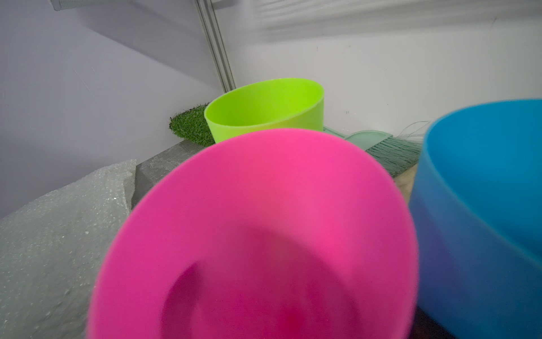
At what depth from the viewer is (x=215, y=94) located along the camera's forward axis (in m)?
0.59

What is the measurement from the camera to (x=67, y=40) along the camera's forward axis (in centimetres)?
37.0

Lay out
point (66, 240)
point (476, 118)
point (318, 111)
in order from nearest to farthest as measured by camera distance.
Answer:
point (476, 118) → point (318, 111) → point (66, 240)

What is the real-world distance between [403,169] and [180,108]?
544mm

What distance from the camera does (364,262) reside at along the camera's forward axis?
2.89 inches

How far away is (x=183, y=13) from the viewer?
48.1 cm

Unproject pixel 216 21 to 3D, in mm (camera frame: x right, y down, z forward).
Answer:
(-153, -362, 517)

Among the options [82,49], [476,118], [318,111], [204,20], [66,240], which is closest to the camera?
[476,118]

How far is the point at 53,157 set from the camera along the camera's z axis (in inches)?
15.81

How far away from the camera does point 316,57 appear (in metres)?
0.36

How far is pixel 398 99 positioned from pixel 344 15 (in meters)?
0.15

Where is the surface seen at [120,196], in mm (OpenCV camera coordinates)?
(-268, 53, 336)

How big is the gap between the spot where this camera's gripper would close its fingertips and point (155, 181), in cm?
38.6

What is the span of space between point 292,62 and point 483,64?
0.962 feet

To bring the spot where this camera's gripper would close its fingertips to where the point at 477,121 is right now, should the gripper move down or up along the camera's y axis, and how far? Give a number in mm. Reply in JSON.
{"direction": "up", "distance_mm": 66}

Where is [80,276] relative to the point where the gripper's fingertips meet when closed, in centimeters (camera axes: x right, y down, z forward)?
(-22.7, 7.2, 12.9)

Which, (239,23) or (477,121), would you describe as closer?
(477,121)

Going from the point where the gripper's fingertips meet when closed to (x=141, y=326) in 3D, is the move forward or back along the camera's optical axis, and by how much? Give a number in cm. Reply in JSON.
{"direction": "back", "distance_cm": 3.3}

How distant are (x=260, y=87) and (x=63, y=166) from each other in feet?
1.70

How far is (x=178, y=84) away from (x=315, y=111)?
0.53 metres

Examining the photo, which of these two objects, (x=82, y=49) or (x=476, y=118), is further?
(x=82, y=49)

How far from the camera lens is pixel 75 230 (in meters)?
0.29

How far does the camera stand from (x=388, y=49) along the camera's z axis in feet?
0.90

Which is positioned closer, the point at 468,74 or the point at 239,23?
the point at 468,74

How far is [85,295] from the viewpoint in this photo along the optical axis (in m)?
0.20

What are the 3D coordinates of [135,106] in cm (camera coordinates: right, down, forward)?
(-34.1, -13.3, 47.0)

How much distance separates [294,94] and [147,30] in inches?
19.23
